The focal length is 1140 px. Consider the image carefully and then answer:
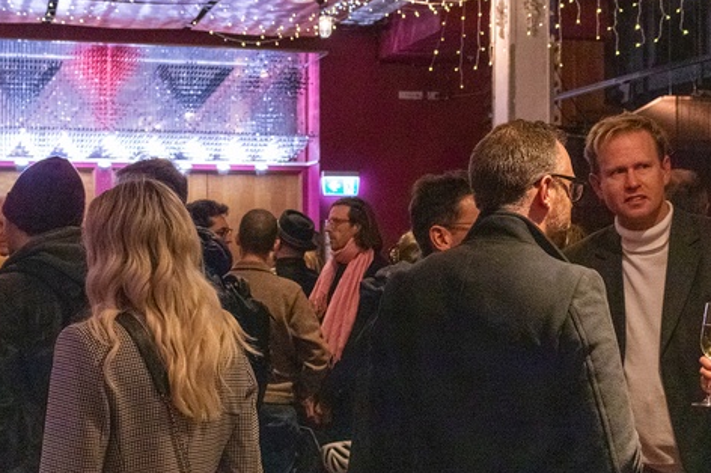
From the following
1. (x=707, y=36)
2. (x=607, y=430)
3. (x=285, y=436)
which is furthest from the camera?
(x=707, y=36)

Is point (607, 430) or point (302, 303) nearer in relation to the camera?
point (607, 430)

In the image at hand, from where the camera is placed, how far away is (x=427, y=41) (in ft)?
39.9

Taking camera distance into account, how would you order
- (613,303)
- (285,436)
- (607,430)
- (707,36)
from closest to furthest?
(607,430) < (613,303) < (285,436) < (707,36)

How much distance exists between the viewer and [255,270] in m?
4.81

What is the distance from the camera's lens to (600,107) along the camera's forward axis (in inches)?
483

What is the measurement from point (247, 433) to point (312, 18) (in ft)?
30.8

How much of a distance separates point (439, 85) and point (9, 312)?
36.3 ft

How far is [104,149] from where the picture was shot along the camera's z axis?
1288 centimetres

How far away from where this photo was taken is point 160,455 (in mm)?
2328

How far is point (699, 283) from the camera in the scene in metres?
3.12

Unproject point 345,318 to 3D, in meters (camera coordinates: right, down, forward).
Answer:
(-0.05, 0.41, 5.64)

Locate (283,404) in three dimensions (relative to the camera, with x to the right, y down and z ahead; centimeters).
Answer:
(-30, 70, 475)

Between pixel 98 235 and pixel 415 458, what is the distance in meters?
0.81

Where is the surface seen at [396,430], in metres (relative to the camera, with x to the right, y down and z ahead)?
(0.09, 0.40, 2.37)

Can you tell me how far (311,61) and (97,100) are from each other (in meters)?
2.47

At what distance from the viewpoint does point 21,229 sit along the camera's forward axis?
3083 millimetres

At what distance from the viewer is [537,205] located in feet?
7.72

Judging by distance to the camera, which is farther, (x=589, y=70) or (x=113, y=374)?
(x=589, y=70)

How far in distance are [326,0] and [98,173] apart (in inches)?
149

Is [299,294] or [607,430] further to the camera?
[299,294]

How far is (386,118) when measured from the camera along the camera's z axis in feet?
44.0

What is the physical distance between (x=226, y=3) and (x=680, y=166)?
4.56m
